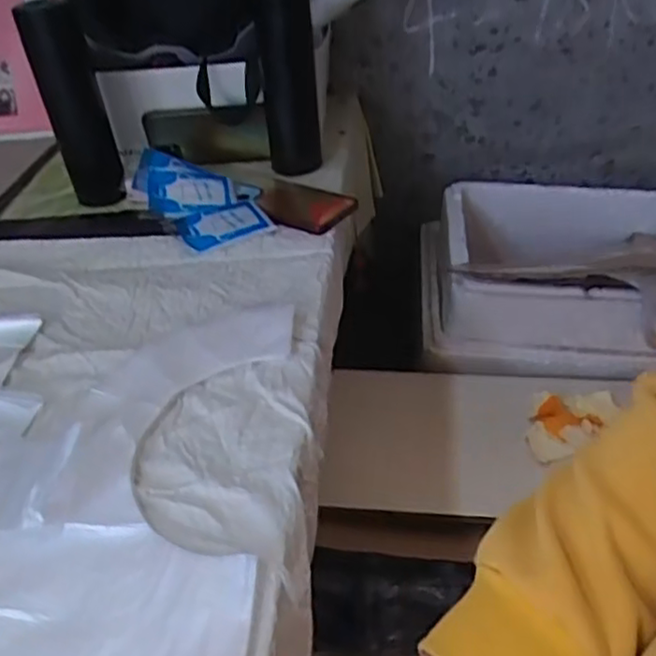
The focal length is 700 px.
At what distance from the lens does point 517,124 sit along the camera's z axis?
1.009 m

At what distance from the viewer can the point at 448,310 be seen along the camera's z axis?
2.977ft

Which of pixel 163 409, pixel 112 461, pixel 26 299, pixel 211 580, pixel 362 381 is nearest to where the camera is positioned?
pixel 211 580

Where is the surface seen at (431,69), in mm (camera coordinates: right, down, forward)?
(141, -352, 959)

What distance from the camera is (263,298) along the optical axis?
2.120ft

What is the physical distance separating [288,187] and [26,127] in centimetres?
42.7

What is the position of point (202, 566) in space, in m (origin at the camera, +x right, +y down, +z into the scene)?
(-0.077, 0.147, 0.431)

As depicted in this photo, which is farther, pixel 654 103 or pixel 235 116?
pixel 654 103

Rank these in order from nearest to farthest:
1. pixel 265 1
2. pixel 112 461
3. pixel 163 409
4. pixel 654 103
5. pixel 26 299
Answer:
pixel 112 461 < pixel 163 409 < pixel 26 299 < pixel 265 1 < pixel 654 103

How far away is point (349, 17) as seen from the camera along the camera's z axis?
90.8cm

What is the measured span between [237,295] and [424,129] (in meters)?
0.498

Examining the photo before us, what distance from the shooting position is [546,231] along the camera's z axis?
3.438 ft

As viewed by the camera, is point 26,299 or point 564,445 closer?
point 26,299

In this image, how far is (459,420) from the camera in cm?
86.5

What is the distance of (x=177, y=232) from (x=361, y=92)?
40.2 cm

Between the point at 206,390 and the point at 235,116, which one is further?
the point at 235,116

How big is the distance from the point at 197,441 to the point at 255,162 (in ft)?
1.415

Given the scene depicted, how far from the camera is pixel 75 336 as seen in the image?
63.0cm

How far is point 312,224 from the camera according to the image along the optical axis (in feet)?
2.402

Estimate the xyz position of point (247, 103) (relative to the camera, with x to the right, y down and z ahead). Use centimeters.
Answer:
(-9.4, -26.2, 82.4)

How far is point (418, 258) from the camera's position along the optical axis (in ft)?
3.510

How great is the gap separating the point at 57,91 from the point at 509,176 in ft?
2.158

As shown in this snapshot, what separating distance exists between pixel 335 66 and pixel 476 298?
0.365 metres
